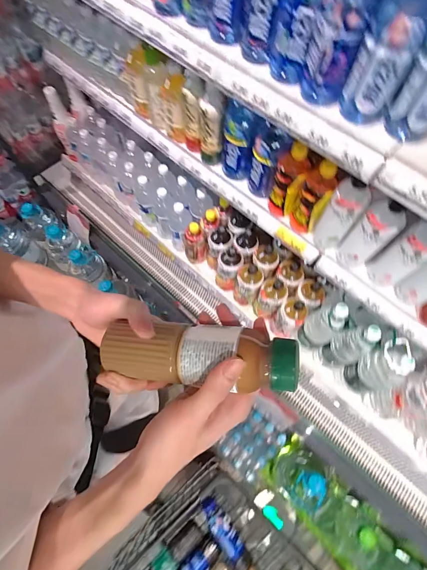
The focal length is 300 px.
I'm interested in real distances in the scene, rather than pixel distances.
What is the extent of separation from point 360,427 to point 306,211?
2.343 ft

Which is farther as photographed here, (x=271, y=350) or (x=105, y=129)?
(x=105, y=129)

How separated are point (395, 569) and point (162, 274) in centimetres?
123.4

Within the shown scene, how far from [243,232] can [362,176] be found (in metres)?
0.528

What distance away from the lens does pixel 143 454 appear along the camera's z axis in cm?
23.7

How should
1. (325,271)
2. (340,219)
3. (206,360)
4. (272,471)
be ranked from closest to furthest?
1. (206,360)
2. (340,219)
3. (325,271)
4. (272,471)

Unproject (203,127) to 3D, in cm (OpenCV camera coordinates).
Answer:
(-2.5, -39.0, 74.5)

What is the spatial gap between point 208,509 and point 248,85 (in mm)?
941

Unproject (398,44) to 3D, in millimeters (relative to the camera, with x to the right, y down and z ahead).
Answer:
(240, -311, 389)

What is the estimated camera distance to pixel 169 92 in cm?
74.0

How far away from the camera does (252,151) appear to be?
694mm

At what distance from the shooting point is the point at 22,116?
1205 millimetres

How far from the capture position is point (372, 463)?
96.0cm

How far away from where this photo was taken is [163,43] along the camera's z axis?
1.950ft

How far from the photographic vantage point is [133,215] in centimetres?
119.4

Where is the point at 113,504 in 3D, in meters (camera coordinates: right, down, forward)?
(-0.080, 0.176, 0.242)

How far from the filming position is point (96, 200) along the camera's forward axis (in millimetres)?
1297

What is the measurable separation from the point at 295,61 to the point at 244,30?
11.5cm

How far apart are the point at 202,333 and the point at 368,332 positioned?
627 millimetres

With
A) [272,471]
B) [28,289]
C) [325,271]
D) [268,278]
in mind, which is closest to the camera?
[28,289]

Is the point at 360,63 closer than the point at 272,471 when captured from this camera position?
Yes

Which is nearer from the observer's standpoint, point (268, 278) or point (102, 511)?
point (102, 511)

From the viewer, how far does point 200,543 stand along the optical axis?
729 mm
